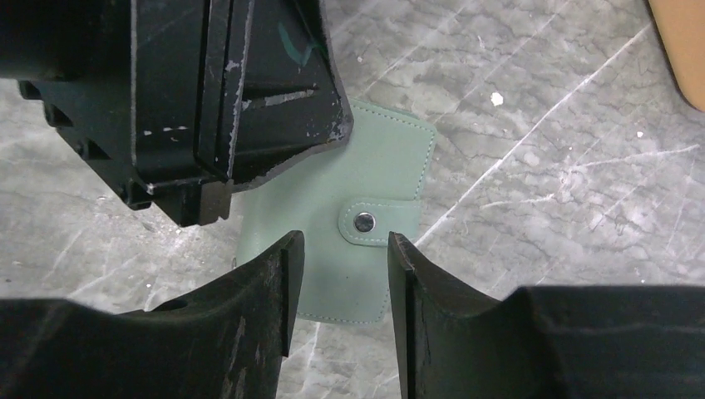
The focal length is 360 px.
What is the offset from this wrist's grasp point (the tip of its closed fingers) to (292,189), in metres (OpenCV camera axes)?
(-0.026, -0.022, 0.020)

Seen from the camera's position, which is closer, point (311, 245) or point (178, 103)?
point (178, 103)

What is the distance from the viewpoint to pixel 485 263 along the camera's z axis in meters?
0.21

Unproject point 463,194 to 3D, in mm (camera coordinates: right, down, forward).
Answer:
(57, -2, 196)

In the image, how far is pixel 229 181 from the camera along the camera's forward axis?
7.1cm

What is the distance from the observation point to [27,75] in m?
0.06

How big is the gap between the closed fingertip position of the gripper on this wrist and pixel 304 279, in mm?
40

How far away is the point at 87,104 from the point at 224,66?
27 mm

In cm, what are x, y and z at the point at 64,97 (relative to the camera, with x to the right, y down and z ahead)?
(-6.1, -2.1, 7.4)

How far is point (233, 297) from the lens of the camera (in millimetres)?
81

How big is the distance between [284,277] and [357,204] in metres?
0.06

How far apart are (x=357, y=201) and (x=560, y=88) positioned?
0.432ft

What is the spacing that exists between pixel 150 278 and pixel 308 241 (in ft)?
0.25

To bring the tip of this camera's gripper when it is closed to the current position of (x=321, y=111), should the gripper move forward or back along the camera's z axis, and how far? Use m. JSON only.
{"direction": "back", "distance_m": 0.019}

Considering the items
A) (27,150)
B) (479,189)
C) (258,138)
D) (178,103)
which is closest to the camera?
(178,103)

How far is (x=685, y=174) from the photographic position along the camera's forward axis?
0.23 m

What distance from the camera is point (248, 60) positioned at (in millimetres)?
96

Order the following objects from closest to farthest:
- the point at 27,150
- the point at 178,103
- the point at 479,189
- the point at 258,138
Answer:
the point at 178,103 < the point at 258,138 < the point at 27,150 < the point at 479,189

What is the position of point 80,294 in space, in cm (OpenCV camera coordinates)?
(-12.9, 4.5, 16.5)

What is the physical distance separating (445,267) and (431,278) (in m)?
0.11

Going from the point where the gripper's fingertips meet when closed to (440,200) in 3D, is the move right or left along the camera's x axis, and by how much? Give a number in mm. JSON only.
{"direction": "right", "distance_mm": 49}

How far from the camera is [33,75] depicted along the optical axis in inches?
2.43

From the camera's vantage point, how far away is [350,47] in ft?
0.56

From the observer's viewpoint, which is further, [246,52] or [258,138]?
[258,138]

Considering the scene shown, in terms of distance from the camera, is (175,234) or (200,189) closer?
(200,189)

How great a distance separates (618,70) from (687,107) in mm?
57

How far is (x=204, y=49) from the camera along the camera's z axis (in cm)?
6.1
